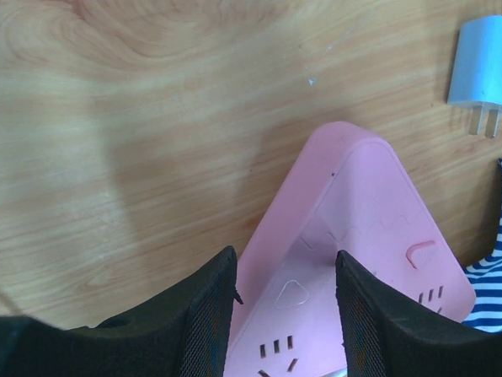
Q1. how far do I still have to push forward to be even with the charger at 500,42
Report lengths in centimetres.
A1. 9.9 centimetres

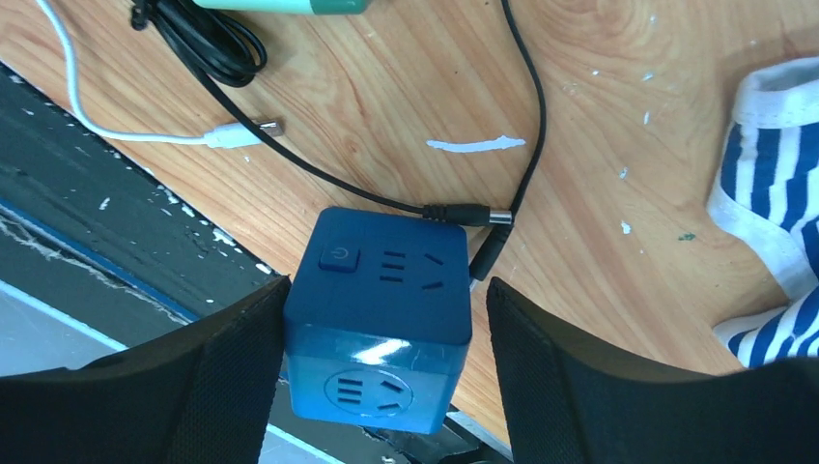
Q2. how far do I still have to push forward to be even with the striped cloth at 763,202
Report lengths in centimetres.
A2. 1.5 centimetres

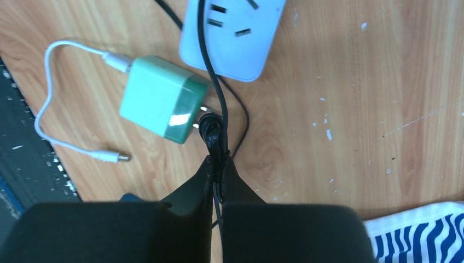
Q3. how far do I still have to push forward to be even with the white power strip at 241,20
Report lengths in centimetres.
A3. 4.0 centimetres

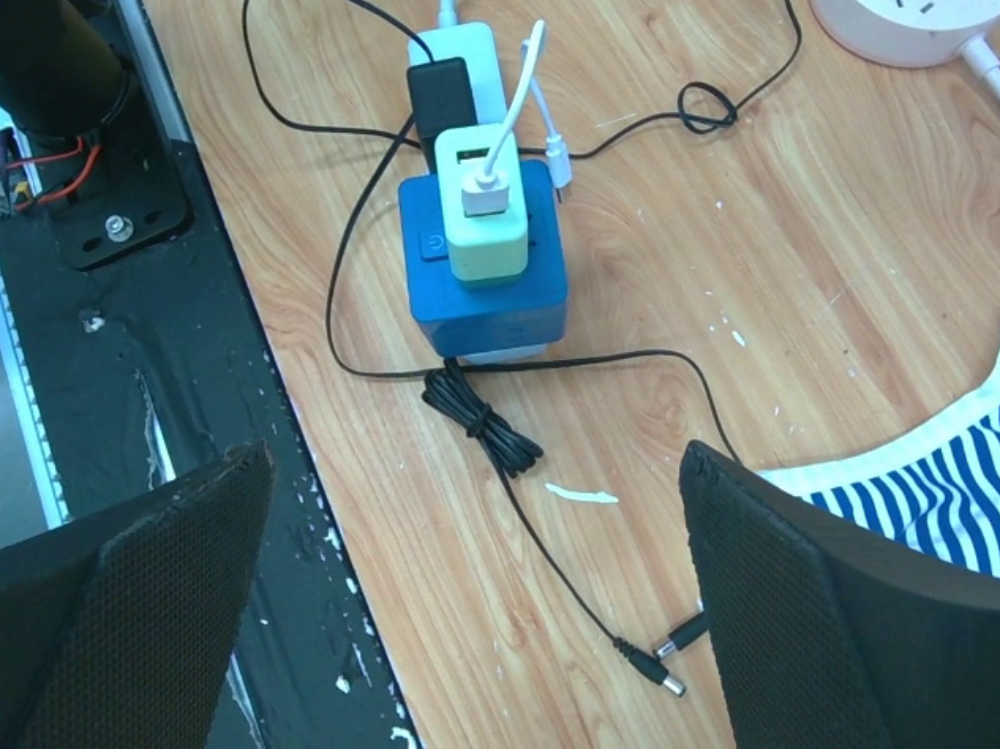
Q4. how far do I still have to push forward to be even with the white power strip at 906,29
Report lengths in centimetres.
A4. 25.8 centimetres

